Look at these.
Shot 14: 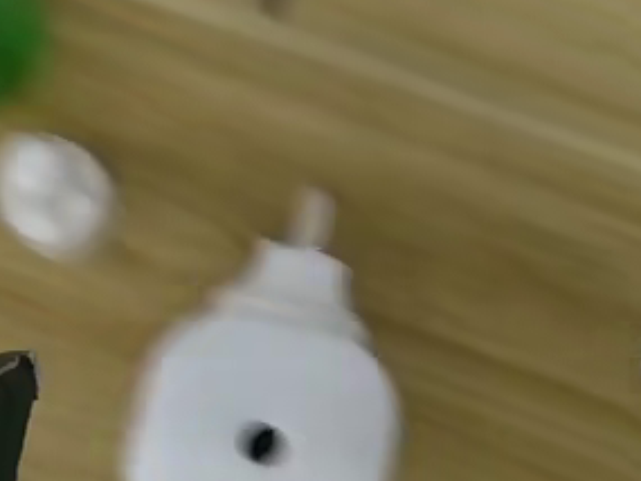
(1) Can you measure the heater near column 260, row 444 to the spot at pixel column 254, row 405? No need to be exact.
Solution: Roughly 9 mm in a straight line.
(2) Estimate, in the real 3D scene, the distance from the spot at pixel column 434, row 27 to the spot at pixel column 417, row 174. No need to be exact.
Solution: About 41 mm apart.
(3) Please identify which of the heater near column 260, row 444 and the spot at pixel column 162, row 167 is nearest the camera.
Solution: The closer one is the heater near column 260, row 444.
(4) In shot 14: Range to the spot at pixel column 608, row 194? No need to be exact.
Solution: Roughly 232 mm from the viewpoint.
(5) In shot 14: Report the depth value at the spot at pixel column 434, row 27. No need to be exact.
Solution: 235 mm, roughly.
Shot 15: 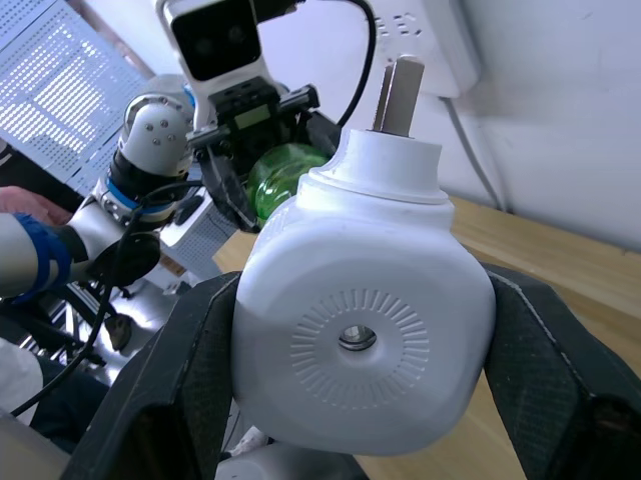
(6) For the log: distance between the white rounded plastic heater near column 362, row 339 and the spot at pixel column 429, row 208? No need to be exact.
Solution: About 33 mm.
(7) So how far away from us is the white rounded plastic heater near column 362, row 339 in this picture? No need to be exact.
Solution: That's 88 mm.
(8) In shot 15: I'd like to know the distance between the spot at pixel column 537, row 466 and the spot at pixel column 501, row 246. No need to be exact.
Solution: Approximately 389 mm.
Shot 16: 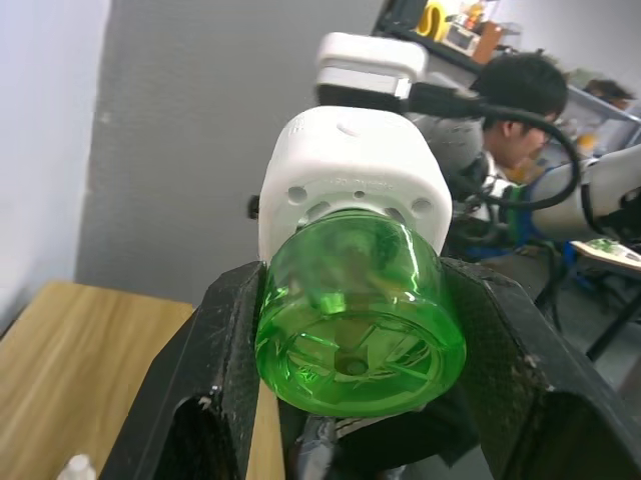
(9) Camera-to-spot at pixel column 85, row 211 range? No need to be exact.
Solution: The depth is 625 mm.
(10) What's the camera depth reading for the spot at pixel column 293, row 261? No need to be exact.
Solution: About 87 mm from the camera.
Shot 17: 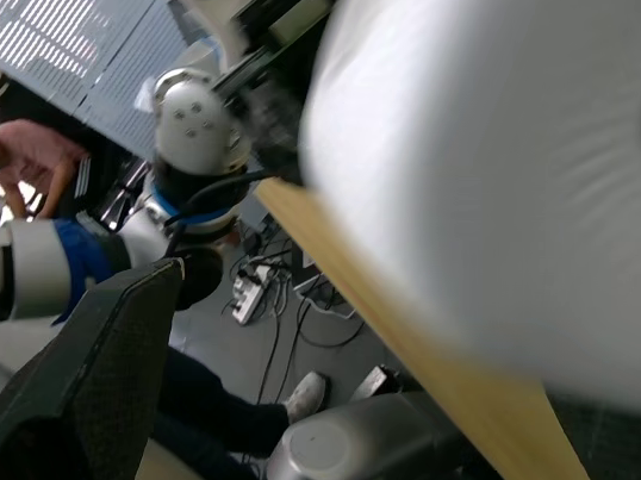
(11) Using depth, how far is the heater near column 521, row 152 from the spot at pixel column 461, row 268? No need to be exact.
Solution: Looks like 21 mm.
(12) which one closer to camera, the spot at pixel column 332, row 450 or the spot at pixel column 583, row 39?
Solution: Closer: the spot at pixel column 583, row 39
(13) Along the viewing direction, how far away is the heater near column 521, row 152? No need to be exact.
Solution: I'd say 71 mm.
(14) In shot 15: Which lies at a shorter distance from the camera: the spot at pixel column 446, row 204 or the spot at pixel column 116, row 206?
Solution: The spot at pixel column 446, row 204, by the look of it.
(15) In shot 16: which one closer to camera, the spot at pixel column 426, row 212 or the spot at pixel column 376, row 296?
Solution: It's the spot at pixel column 376, row 296.
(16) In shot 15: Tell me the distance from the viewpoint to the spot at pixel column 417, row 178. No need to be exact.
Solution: The camera is 80 mm from the spot at pixel column 417, row 178.
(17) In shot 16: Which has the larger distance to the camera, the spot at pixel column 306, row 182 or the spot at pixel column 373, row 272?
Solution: Probably the spot at pixel column 306, row 182.
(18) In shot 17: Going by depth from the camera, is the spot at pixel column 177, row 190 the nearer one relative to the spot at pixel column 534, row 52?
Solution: No
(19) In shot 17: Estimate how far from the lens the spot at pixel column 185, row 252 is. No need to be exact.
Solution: About 340 mm from the camera.
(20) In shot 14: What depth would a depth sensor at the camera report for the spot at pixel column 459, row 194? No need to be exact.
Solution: Around 226 mm.
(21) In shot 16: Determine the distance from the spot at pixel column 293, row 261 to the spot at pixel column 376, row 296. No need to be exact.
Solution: ~21 mm
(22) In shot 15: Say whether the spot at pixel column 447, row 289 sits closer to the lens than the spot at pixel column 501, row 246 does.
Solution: Yes
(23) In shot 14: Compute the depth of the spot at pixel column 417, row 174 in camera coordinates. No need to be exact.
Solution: I'd say 226 mm.
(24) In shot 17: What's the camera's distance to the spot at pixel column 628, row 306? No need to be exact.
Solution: That's 74 mm.
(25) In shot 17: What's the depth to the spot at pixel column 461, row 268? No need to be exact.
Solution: I'd estimate 79 mm.
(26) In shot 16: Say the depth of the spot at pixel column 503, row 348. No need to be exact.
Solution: It's about 66 mm away.
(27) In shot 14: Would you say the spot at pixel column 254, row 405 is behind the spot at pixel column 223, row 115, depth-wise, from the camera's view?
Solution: No
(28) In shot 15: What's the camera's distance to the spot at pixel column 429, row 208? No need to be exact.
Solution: Somewhere near 80 mm.
